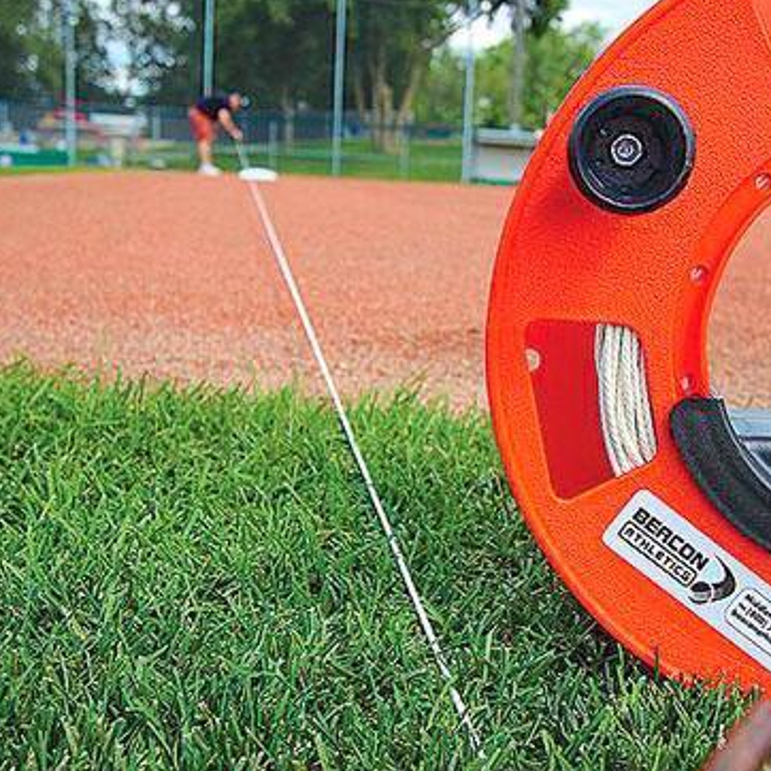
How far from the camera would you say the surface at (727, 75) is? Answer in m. about 0.395 m
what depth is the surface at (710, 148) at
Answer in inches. about 15.6 in
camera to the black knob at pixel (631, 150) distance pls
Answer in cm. about 39.1 cm
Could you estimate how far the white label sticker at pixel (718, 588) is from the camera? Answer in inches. about 16.2 in
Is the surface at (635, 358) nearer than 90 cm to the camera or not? yes
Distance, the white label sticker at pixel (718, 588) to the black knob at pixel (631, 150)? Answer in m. about 0.151 m
